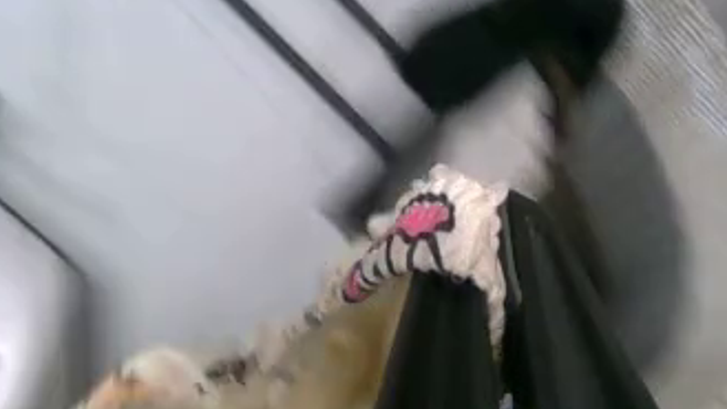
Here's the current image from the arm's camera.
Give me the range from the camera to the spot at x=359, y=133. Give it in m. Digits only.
1.088
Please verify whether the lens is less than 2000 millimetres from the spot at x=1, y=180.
yes
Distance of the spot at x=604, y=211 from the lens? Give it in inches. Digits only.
38.1
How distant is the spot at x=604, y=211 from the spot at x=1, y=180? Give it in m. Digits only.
0.771
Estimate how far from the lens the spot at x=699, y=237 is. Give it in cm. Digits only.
82.3
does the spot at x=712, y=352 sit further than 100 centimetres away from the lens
no
